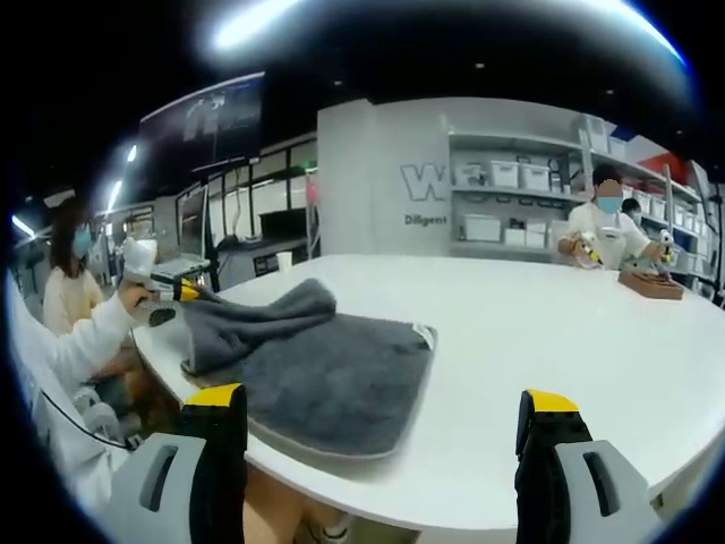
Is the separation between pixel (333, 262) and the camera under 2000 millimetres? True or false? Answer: True
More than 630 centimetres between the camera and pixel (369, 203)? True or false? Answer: False
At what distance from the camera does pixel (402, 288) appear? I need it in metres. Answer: 0.725 metres
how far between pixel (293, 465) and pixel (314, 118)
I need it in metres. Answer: 4.181 metres
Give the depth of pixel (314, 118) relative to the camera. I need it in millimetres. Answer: 3145 millimetres
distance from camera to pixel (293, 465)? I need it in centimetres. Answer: 17.6 centimetres
